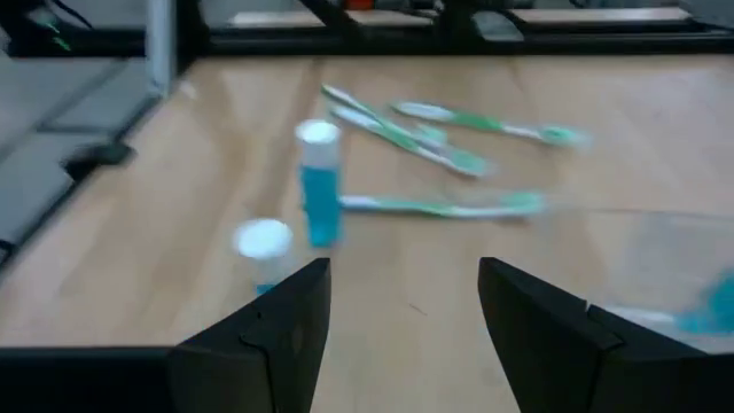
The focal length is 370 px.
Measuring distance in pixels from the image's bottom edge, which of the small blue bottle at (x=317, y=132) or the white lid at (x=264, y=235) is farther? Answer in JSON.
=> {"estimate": "the small blue bottle"}
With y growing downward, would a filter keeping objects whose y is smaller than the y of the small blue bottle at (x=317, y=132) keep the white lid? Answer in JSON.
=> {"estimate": "no"}
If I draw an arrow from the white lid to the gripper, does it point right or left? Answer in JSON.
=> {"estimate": "right"}
